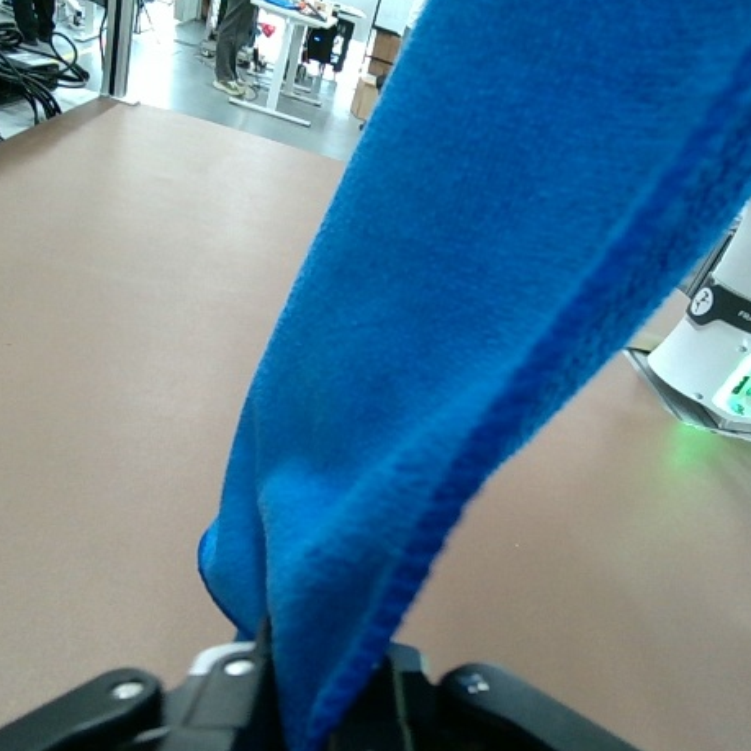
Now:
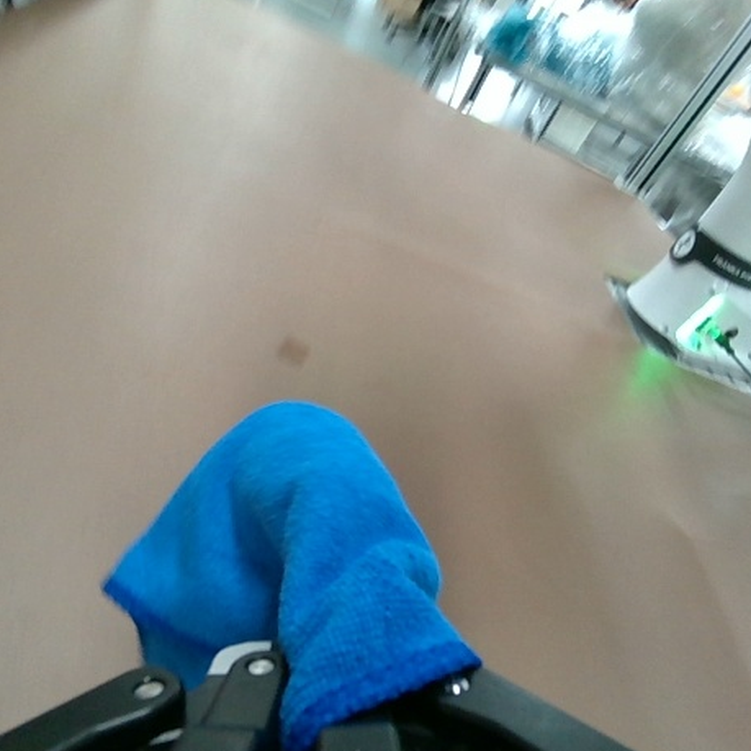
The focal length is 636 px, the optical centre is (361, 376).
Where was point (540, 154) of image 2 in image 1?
hidden
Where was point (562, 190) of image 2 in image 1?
hidden
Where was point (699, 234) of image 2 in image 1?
[717, 289]
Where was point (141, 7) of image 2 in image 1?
[107, 139]
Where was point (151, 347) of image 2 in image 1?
[100, 509]
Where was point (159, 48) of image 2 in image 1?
[124, 175]
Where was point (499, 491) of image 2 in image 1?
[545, 633]
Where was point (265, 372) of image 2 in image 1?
hidden
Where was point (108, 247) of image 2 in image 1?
[55, 392]
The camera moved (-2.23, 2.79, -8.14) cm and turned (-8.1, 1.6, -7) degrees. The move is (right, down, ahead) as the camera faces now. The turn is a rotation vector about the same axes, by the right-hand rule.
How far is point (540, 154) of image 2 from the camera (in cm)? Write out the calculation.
In image 1: hidden, so can't triangulate
Estimated depth ≈ 141.6 cm
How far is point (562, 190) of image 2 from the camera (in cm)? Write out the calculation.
In image 1: hidden, so can't triangulate
Estimated depth ≈ 127.4 cm
